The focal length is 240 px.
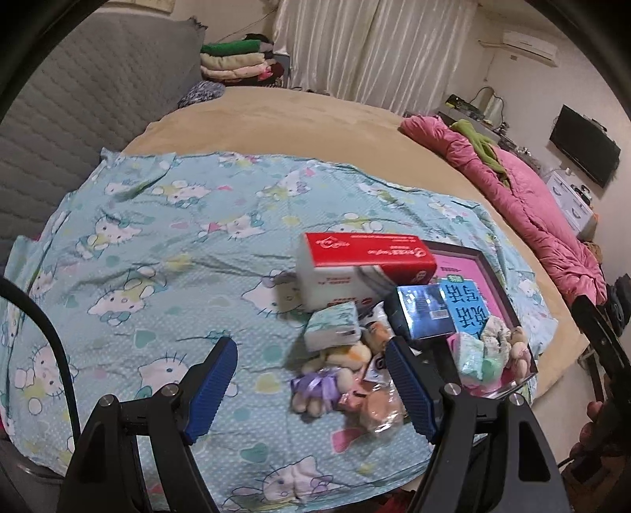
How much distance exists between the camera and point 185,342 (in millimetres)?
242

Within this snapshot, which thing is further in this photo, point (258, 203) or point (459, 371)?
point (258, 203)

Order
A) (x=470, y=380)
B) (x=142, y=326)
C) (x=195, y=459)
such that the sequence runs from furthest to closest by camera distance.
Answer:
(x=470, y=380) > (x=142, y=326) > (x=195, y=459)

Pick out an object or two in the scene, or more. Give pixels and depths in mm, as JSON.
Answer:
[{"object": "blue sheet", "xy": [158, 256], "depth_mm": 299}]

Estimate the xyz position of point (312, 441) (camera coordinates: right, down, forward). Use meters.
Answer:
(-0.001, 0.171, 0.208)

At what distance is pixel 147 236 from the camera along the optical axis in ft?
1.053

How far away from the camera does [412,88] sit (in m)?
2.134

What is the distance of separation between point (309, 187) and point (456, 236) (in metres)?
0.373

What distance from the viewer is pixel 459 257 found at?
0.452m

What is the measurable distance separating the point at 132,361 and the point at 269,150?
58.3 centimetres

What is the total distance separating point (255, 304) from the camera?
0.304 meters

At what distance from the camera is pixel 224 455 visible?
0.179 meters

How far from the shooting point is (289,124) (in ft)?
2.475

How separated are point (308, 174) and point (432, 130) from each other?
0.838 m

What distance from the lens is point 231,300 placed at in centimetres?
29.8

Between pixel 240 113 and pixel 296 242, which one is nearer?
pixel 296 242

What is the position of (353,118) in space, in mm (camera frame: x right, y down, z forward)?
(201, -793, 1024)

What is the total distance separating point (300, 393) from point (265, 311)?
0.371ft
